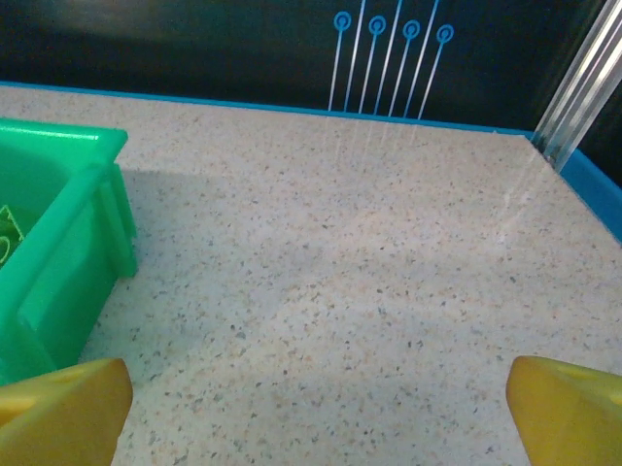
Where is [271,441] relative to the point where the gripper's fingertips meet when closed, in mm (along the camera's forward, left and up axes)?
(77, 20, -57)

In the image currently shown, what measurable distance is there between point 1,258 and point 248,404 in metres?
0.133

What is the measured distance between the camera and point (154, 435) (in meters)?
0.166

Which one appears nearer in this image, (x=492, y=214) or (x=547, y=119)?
(x=492, y=214)

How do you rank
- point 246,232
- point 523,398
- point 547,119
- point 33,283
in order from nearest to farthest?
point 523,398 → point 33,283 → point 246,232 → point 547,119

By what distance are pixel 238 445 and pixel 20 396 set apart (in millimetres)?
117

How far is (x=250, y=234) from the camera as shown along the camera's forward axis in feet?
0.876

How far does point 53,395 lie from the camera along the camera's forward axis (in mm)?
71

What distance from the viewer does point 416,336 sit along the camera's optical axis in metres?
0.220

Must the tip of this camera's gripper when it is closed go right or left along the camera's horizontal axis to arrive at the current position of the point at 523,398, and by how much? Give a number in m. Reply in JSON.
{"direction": "right", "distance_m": 0.048}

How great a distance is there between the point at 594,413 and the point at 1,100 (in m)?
0.487

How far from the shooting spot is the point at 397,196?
32.1 centimetres

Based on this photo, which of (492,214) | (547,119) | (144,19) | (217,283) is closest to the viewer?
(217,283)

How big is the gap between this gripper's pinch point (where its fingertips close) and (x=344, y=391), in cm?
10.8

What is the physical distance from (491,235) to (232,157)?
225 millimetres

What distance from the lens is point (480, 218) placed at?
1.024 feet

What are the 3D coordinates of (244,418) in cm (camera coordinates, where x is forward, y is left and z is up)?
(17.6, 3.2, -8.5)

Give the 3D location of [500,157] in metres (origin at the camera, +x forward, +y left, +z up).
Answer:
(0.395, -0.196, 0.083)

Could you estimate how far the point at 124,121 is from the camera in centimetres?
36.2

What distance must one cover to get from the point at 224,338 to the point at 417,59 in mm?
372

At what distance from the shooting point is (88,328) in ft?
0.639

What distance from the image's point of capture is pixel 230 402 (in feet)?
0.593

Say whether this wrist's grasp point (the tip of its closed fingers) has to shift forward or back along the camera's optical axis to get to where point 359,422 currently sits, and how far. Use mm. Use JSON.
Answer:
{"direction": "forward", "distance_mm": 87}

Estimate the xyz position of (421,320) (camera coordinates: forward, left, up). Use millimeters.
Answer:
(229, -66, -51)

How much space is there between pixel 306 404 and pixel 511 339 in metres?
0.131

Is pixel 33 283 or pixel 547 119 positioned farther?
pixel 547 119

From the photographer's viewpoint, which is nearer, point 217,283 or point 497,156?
point 217,283
